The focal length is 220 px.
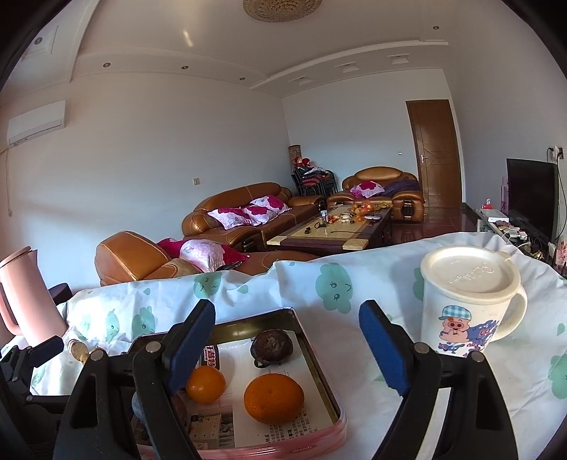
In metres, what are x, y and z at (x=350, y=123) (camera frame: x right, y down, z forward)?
(1.266, -2.373, 3.691)

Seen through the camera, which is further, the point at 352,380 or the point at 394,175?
the point at 394,175

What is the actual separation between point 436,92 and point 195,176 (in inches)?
176.28

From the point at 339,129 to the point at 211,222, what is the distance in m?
3.15

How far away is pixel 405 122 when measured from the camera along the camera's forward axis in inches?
124.52

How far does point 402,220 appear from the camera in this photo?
287.6 cm

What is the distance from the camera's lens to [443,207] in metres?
3.35

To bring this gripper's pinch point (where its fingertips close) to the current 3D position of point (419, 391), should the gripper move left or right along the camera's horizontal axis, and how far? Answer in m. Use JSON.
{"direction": "right", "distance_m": 0.042}

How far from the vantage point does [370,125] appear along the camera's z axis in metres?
3.52

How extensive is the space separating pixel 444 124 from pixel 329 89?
2.42 meters

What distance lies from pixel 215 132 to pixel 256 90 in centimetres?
155.5

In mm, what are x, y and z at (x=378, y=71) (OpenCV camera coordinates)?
(1765, -3301, 2903)

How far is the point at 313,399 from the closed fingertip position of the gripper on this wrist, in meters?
0.10

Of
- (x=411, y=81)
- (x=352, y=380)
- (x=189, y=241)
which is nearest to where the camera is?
(x=352, y=380)

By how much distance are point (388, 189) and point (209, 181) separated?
2.70 metres

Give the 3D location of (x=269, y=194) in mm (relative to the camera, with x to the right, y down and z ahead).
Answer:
(-263, -810, 3473)

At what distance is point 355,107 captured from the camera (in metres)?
3.52

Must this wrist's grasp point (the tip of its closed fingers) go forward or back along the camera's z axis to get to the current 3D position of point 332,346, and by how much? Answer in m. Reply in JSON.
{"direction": "forward", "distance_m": 0.086}

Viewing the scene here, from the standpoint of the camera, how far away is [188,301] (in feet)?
0.90

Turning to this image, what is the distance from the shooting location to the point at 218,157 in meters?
2.98

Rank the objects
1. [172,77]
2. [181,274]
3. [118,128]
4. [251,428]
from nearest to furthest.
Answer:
[251,428]
[181,274]
[118,128]
[172,77]

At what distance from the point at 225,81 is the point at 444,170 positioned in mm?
4256

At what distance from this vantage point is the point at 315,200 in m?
3.51

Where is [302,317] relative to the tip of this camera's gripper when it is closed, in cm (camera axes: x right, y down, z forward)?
(1.8, 5.0, 11.6)

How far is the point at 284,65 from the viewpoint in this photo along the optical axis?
2.75 meters

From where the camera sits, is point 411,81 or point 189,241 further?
point 411,81

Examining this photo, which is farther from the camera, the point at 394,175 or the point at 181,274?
the point at 394,175
